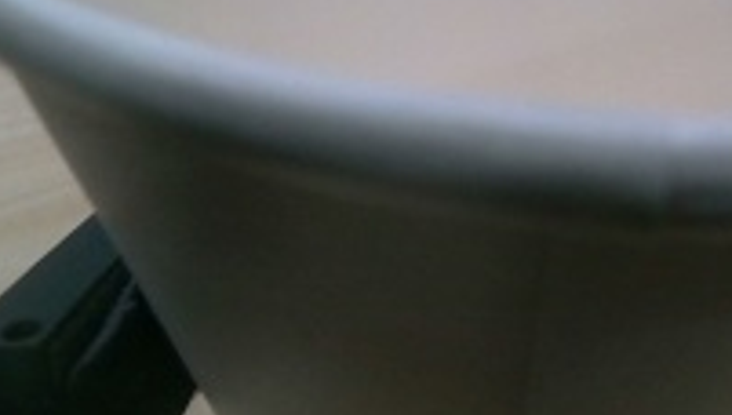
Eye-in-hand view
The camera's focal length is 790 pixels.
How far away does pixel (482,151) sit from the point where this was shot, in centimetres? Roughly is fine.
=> 3 centimetres
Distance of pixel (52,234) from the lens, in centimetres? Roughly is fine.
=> 18 centimetres
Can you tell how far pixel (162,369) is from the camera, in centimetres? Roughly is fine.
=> 8 centimetres
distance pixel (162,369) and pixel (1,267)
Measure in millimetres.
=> 108 millimetres
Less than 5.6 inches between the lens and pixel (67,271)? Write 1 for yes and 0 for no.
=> 1
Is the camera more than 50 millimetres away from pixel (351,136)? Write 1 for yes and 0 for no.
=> 0
